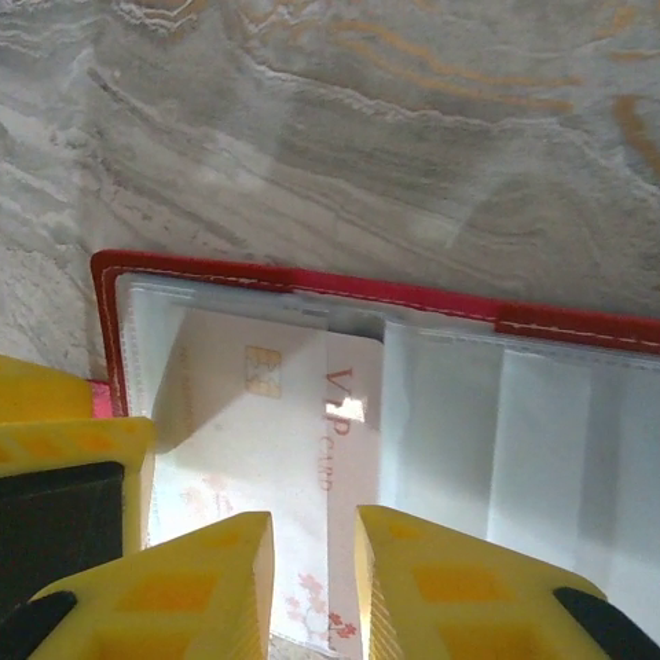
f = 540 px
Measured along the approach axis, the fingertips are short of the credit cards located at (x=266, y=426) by 1.0 inches.
